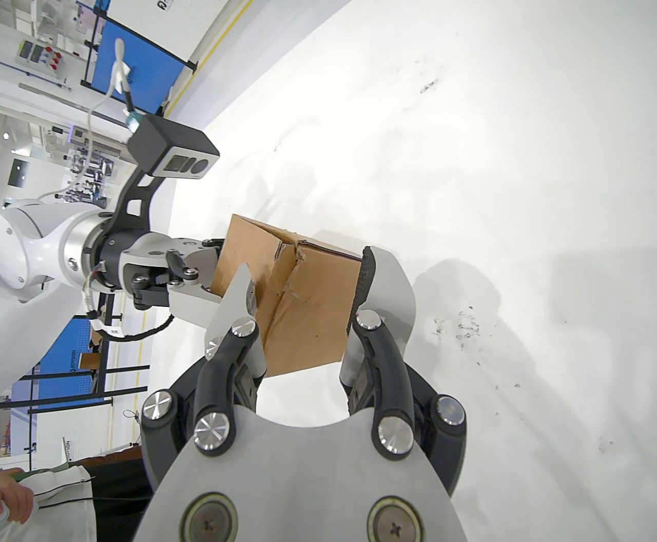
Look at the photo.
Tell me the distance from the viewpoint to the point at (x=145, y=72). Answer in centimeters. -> about 264.8 centimetres
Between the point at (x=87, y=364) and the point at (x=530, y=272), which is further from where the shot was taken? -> the point at (x=87, y=364)
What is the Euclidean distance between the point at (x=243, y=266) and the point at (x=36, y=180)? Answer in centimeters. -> about 534.3 centimetres
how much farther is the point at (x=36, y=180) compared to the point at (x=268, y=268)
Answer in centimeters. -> about 336.1 centimetres
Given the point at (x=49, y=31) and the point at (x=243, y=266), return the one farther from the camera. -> the point at (x=49, y=31)
